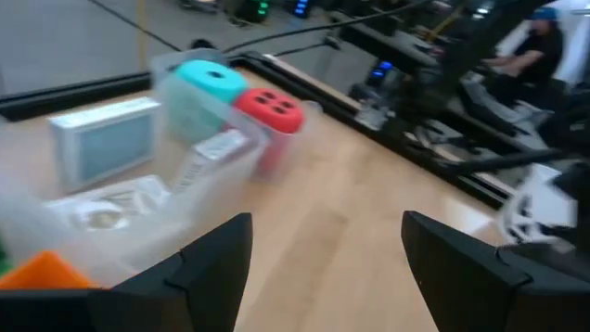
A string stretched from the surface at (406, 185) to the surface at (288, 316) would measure 34.9 centimetres.
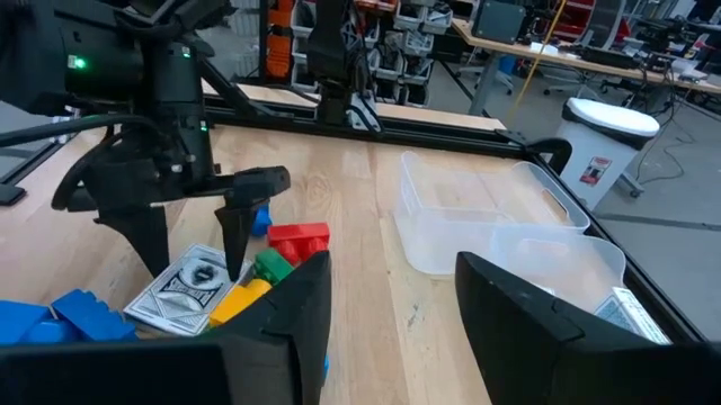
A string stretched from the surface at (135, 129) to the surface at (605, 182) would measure 229.1 centimetres.
